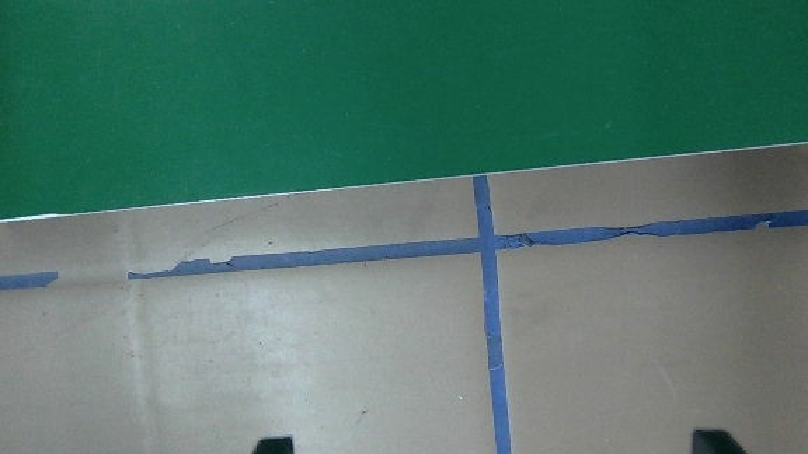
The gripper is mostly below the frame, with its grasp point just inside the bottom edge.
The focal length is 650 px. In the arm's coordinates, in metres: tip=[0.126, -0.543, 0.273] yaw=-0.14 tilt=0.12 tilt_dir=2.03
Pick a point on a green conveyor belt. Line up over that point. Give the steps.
Green conveyor belt: at (654, 16)
Going straight down, the gripper lands at: (489, 295)
Error right in the image ≈ 0.092 m
Error up in the image ≈ 0.160 m
Image right, in the arm's axes = (cos(yaw), sin(yaw)) = (cos(-0.14), sin(-0.14)) = (0.990, -0.140)
Image up, in the arm's axes = (-sin(yaw), cos(yaw)) = (0.140, 0.990)
Move = error right × image right + error up × image up = 0.092 × (0.990, -0.140) + 0.160 × (0.140, 0.990) = (0.113, 0.146) m
Goal = tip + move = (0.126, -0.543) + (0.113, 0.146) = (0.239, -0.397) m
Distance to move = √(0.113² + 0.146²) = 0.185 m
Lined up to begin with (within 0.02 m)? 0.185 ≥ 0.02, so no
